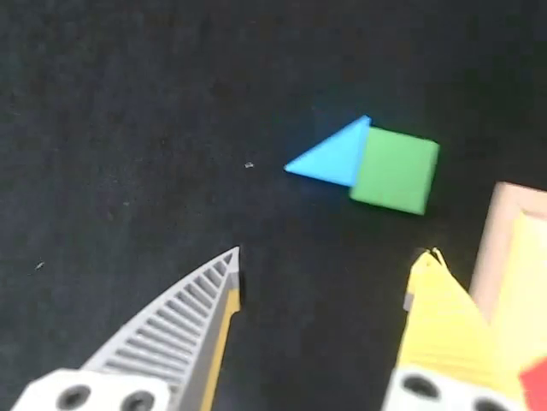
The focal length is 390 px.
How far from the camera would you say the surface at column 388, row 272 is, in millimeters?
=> About 197 millimeters.
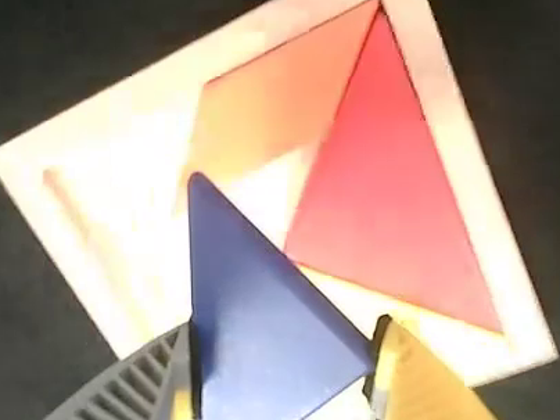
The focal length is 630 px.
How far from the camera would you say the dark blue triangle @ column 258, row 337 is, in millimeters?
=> About 120 millimeters.
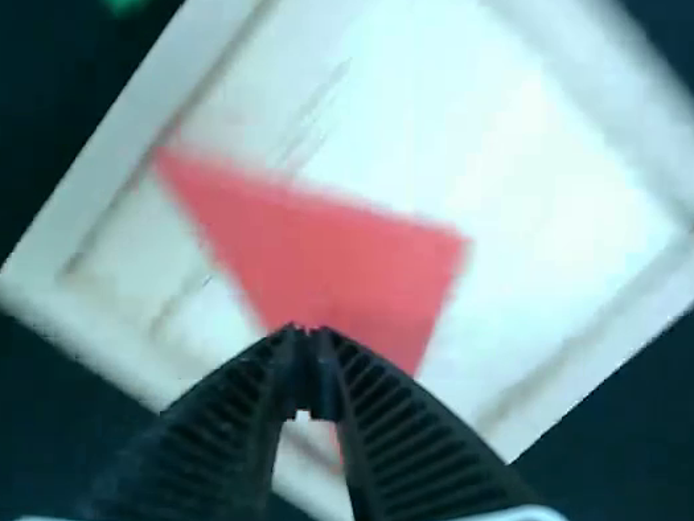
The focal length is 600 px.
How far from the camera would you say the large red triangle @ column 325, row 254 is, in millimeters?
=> About 137 millimeters.
